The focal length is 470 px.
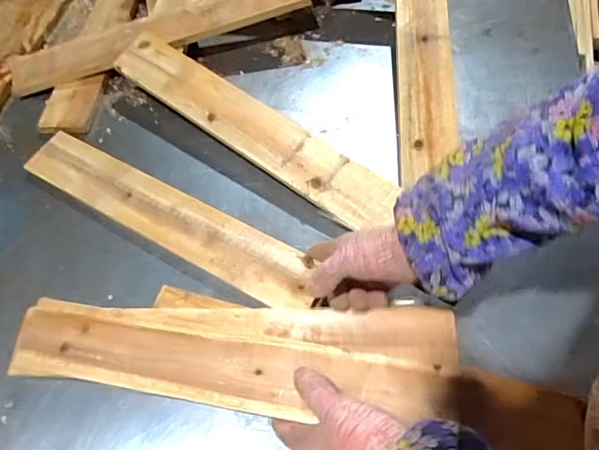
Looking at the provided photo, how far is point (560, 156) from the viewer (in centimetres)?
37.3

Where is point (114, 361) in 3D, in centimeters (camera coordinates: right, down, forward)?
(-19.7, 14.5, 50.0)

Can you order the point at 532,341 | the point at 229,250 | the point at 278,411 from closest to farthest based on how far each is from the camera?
the point at 278,411, the point at 532,341, the point at 229,250

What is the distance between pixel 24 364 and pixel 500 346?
534mm

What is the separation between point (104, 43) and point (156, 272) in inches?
16.77

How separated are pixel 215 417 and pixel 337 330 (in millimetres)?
164

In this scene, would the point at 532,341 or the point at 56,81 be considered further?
the point at 56,81

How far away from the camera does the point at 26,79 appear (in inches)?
30.29

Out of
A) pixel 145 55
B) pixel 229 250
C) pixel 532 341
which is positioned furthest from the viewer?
pixel 145 55

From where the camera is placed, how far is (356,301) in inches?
20.93

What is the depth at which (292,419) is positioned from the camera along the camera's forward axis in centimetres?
46.7

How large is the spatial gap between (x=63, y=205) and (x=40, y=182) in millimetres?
54

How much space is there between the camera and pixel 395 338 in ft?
1.681

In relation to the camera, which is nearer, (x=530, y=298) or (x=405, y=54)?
(x=530, y=298)

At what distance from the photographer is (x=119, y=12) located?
879 millimetres

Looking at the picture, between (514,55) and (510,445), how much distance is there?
60.8cm

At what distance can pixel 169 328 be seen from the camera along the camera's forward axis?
0.511m

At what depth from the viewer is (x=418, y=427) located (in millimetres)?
369

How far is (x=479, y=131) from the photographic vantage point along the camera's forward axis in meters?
0.692

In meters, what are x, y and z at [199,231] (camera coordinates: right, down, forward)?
(-0.131, 0.008, 0.618)

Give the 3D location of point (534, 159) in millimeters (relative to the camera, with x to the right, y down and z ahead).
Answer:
(188, -52, 375)

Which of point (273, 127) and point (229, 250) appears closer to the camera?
point (229, 250)

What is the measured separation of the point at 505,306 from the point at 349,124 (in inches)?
13.58
